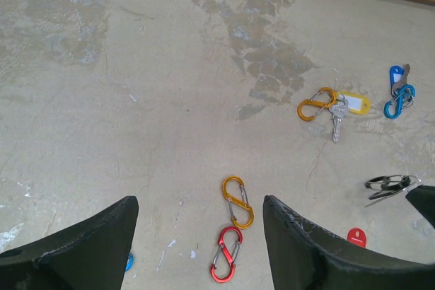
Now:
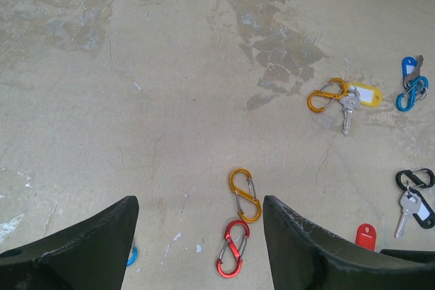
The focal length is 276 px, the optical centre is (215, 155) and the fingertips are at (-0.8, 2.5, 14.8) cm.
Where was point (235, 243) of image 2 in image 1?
[228, 248]
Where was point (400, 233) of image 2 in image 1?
[390, 237]
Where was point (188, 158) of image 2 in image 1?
[182, 167]
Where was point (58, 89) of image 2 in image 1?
[56, 102]
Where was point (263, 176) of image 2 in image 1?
[255, 183]
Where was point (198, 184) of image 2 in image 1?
[192, 192]
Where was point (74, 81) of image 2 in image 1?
[72, 94]
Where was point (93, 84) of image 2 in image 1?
[90, 96]
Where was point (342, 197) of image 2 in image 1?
[333, 203]
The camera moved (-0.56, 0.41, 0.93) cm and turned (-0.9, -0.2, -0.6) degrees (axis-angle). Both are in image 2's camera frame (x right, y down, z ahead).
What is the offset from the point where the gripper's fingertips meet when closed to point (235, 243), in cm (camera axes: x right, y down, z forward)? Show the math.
Match in image 1: (228, 248)
Lens distortion: small
Without the rotation = (228, 248) rotated by (0.9, 0.2, 0.6) degrees = (228, 243)
Disparity in x = 228 - 235 = -7 px, too small to triangulate
Depth by eye ~ 25.1 cm
Right of the camera = (x - centre x) * depth / focal length = (235 - 215) * 25.1 / 276 = 1.8 cm
Down from the camera = (y - centre y) * depth / focal length = (243 - 155) * 25.1 / 276 = 8.0 cm
Offset = (right, down, depth) - fingertips = (1.8, 8.0, 25.1) - (-0.8, 2.5, 14.8) = (2.6, 5.5, 10.3) cm
Between the fingers? no
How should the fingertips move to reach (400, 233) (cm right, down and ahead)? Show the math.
Match in image 1: (390, 237)
Lens distortion: small, but there's too little parallax to triangulate reliably
Depth by eye ~ 29.4 cm
Right of the camera ~ 20.1 cm
Down from the camera ~ 8.4 cm
Offset = (right, down, depth) - fingertips = (20.1, 8.4, 29.4) - (-0.8, 2.5, 14.8) = (20.9, 5.9, 14.6) cm
Between the fingers? no
